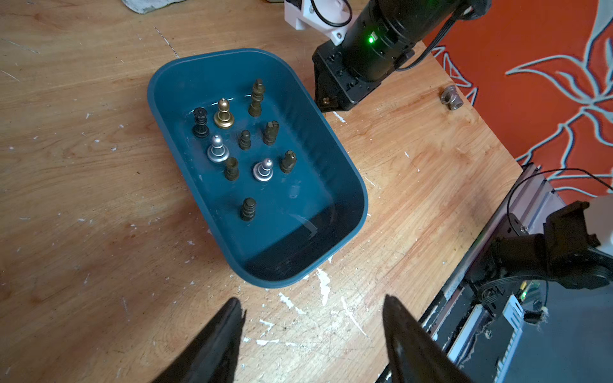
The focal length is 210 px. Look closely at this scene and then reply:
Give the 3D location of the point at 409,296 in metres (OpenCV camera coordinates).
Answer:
(0.137, 0.143, 0.297)

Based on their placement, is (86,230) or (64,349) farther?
(86,230)

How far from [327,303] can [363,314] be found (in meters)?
0.049

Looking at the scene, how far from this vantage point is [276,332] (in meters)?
0.229

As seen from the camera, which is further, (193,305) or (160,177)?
(160,177)

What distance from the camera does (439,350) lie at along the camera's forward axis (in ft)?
0.216

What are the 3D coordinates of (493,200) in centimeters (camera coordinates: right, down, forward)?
(36.9, 2.9, 43.2)

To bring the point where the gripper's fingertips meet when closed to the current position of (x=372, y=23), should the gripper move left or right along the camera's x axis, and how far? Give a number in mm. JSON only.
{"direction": "right", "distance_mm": 58}

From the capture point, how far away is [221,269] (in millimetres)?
232

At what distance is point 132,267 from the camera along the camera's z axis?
0.680 ft

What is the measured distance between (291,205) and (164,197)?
0.475 ft

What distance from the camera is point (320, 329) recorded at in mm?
245

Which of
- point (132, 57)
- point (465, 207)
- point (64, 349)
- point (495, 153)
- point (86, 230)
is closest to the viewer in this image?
point (64, 349)

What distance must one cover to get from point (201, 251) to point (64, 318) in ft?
0.363

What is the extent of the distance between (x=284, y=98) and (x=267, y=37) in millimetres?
150

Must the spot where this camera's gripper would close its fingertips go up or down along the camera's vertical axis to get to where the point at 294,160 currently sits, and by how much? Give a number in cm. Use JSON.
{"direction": "up", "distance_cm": 7.9}

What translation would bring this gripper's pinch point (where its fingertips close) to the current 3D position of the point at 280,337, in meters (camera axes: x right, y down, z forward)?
(-0.031, 0.102, 0.134)

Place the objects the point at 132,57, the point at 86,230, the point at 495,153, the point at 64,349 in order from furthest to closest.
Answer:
the point at 495,153 > the point at 132,57 > the point at 86,230 > the point at 64,349

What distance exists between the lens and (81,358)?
177 mm

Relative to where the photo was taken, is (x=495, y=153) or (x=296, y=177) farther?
(x=495, y=153)

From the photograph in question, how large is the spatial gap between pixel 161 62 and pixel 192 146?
12.8 cm

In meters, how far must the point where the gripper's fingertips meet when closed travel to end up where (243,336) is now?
0.169

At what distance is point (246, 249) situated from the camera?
24.4cm

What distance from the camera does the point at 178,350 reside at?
0.198 metres

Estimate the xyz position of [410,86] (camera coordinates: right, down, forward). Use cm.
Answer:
(21.8, -20.1, 46.9)

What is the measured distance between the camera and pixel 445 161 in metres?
0.423

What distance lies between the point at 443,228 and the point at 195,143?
1.295 feet
